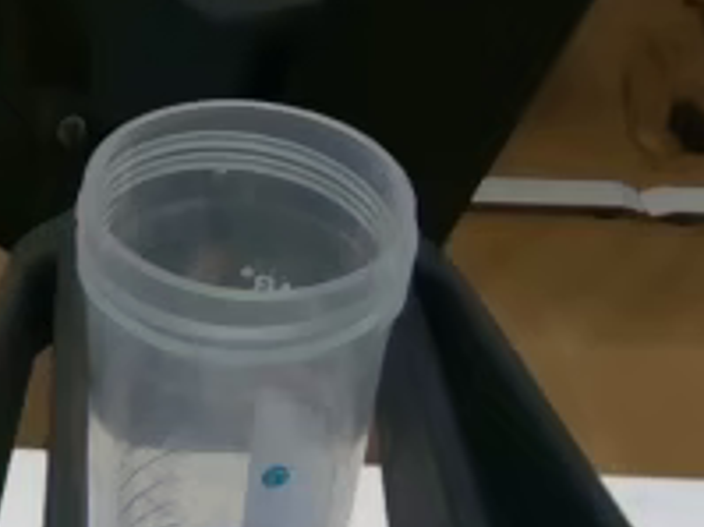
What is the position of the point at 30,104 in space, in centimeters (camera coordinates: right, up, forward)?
(-22.0, 11.0, 76.0)

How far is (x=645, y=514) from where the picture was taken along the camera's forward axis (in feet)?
1.195

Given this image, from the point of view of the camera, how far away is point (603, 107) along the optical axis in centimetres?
204.3

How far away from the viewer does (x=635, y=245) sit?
5.676 ft

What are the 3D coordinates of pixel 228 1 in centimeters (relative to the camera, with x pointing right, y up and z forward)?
(-7.9, 16.2, 71.4)

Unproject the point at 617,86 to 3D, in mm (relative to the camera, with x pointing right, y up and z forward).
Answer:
(441, 303, 2104)

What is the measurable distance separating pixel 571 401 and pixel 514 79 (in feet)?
2.276

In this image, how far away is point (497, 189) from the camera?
174.9 centimetres

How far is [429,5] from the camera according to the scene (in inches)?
29.77

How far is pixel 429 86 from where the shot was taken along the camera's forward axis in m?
0.804

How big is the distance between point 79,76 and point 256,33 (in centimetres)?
13.6

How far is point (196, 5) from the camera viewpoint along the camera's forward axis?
70.8cm

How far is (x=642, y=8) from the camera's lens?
92.94 inches

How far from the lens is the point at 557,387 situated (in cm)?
147.0
